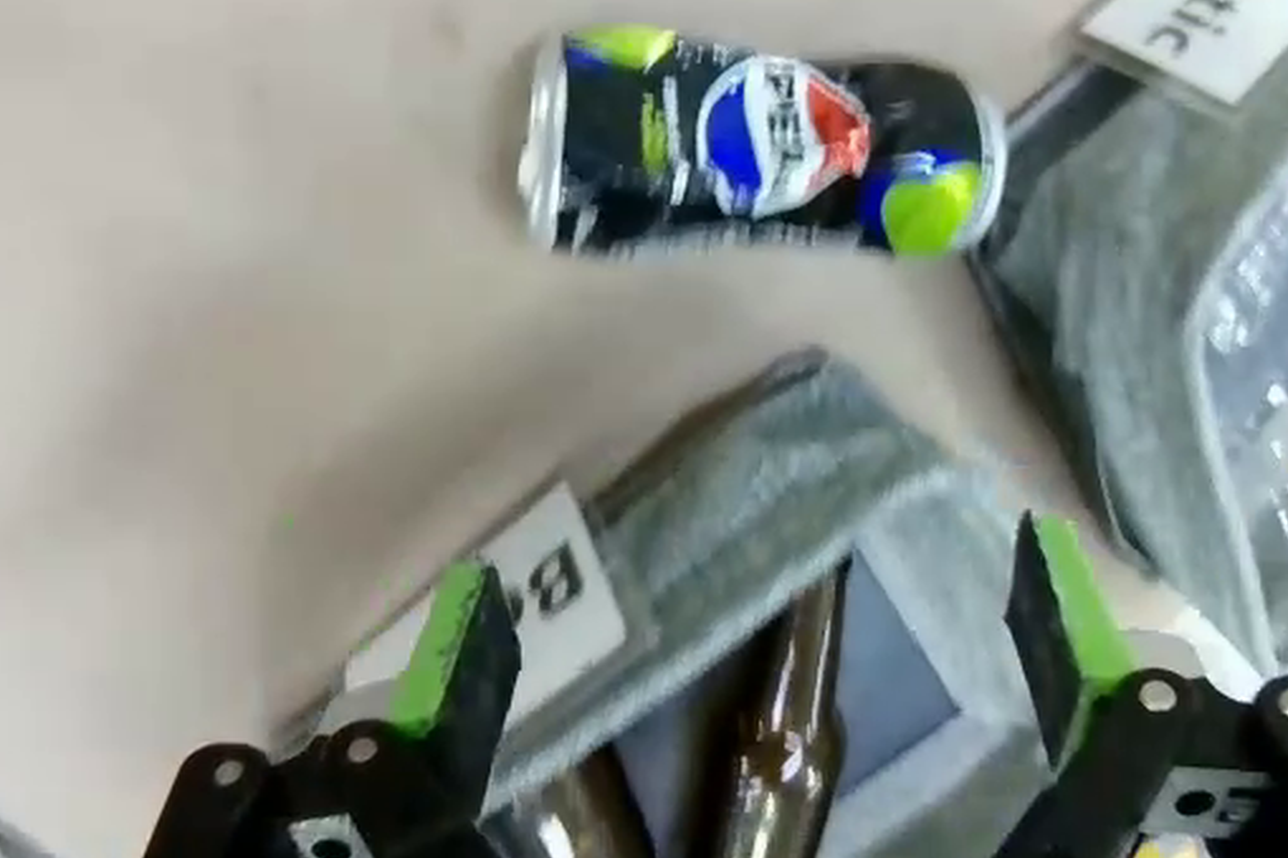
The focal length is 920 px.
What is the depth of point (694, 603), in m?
0.233
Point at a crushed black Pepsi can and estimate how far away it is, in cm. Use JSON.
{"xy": [669, 140], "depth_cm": 22.8}
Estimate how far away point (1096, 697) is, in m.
0.091
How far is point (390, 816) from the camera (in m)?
0.085
